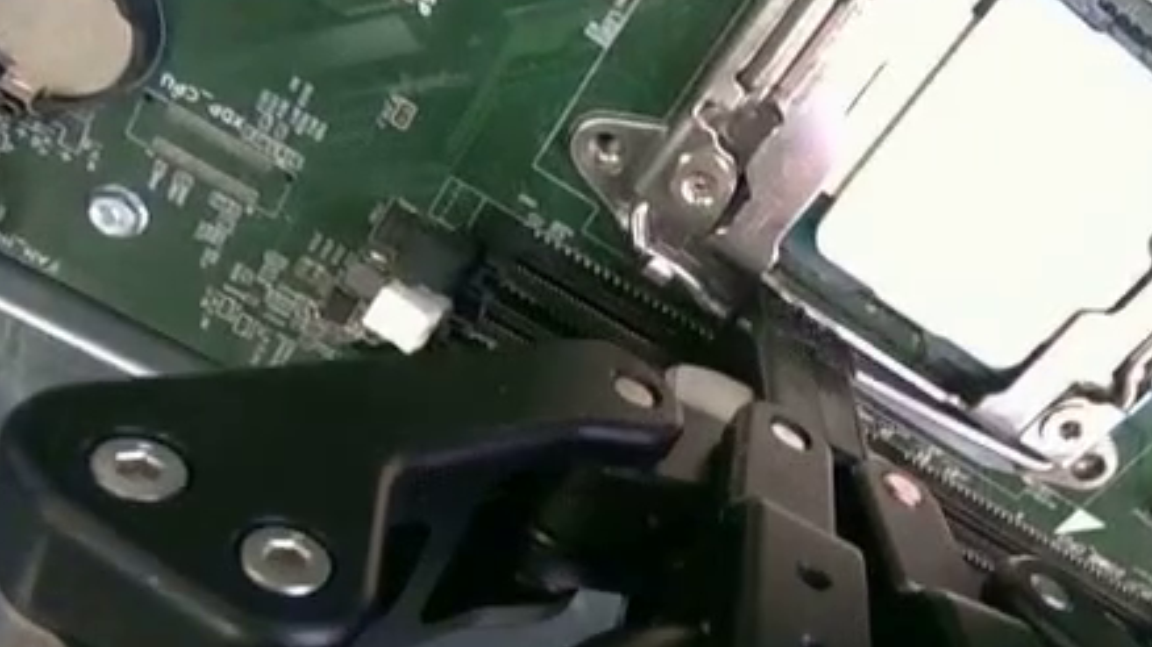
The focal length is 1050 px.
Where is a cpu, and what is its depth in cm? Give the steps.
Pixel: (1027, 161)
Opposite edges: (920, 324), (1131, 55)
Size in the image = sqrt((1131 - 920)**2 + (324 - 55)**2) = 342 px
Actual size ~ 4.4 cm
Depth = focal length * actual size / size in the image = 1050 * 4.4 / 342 = 13.5 cm
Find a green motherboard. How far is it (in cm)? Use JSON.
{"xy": [340, 85], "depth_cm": 13.9}
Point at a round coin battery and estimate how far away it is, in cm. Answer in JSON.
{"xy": [46, 9], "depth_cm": 12.8}
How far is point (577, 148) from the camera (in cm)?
14.3
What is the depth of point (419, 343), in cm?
14.1
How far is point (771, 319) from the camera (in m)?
0.15
